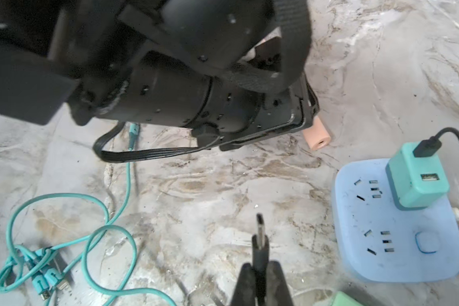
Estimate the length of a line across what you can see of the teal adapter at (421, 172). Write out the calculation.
True size ≈ 4.3 cm
Endpoints: (389, 184), (441, 166)
Size in pixels = sqrt((441 - 389)^2 + (184 - 166)^2) = 55 px
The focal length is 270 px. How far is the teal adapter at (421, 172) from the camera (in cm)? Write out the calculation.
Depth = focal length * true size / size in pixels = 270 * 4.3 / 55 = 21.1 cm
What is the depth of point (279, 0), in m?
0.102
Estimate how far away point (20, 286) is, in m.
0.259
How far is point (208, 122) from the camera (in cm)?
17.6
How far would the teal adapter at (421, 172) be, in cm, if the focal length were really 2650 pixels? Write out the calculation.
Depth = focal length * true size / size in pixels = 2650 * 4.3 / 55 = 207.2 cm
